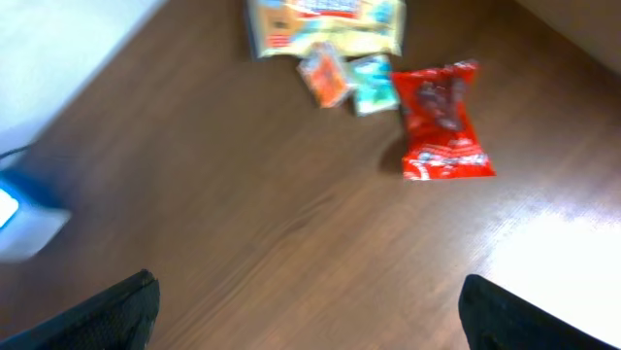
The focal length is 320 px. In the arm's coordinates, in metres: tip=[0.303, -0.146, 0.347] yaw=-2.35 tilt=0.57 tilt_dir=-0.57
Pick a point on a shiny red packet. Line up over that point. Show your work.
Shiny red packet: pixel (444, 156)
Spot straight below the gripper: (343, 231)
Error right in the picture ≈ 0.135 m
Error up in the picture ≈ 0.100 m
Picture right, in the arm's axes = (cos(yaw), sin(yaw)) = (cos(-2.35), sin(-2.35)) = (-0.703, -0.711)
Picture up, in the arm's axes = (-sin(yaw), cos(yaw)) = (0.711, -0.703)
Move = error right × picture right + error up × picture up = 0.135 × (-0.703, -0.711) + 0.100 × (0.711, -0.703) = (-0.024, -0.166) m
Goal = tip + move = (0.303, -0.146) + (-0.024, -0.166) = (0.279, -0.312) m
Length of the move = √((-0.024)² + (-0.166)²) = 0.168 m
Already lined up (within 0.02 m)? 0.168 ≥ 0.02, so no
